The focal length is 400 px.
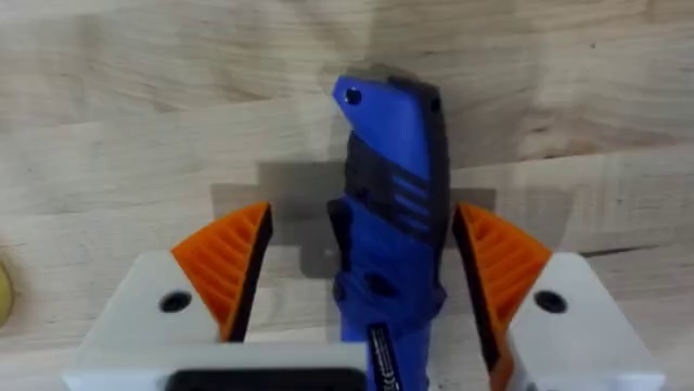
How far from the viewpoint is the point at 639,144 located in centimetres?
19.6

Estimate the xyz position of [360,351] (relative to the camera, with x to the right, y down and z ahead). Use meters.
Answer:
(0.002, 0.043, 0.104)

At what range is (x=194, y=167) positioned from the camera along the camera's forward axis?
204 millimetres

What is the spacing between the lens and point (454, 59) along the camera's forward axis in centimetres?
18.2

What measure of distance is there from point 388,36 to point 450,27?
2.8 cm

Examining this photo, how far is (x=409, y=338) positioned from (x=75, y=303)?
202 mm

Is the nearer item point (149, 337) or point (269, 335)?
point (149, 337)

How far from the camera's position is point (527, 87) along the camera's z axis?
18.6 centimetres

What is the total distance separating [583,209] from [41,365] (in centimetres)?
35.0

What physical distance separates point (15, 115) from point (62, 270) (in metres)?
0.092

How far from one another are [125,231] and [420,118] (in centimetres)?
17.3

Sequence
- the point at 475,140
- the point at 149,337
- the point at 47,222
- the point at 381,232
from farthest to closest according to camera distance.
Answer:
the point at 47,222
the point at 475,140
the point at 381,232
the point at 149,337

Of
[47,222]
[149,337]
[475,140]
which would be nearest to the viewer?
[149,337]

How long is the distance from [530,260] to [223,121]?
0.156 meters

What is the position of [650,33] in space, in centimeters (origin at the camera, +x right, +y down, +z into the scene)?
(13.3, -7.0, 17.6)

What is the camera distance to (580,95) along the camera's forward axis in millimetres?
187

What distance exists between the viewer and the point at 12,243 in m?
0.224

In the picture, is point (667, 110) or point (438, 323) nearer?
point (667, 110)

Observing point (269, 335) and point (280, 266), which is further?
point (269, 335)

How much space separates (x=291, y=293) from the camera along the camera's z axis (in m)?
0.236

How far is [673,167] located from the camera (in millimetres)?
201

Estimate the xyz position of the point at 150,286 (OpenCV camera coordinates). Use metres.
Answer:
(-0.068, 0.032, 0.133)

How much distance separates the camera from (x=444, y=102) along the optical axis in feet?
0.621
